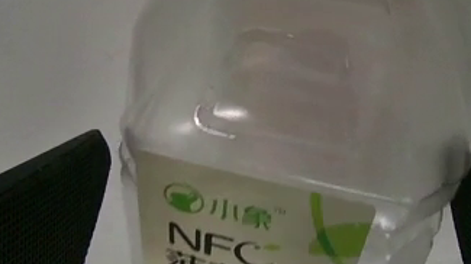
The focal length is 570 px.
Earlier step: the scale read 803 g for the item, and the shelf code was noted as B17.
Give the straight-line distance between the spot at (294, 158) and the tool tip. I need it in mm.

~34 millimetres

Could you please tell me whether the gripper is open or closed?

The gripper is open, with its dark fingers apart.

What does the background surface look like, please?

Plain, pale grey surface

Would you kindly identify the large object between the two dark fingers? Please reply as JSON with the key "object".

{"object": "clear plastic bottle"}

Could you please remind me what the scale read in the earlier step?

803 g

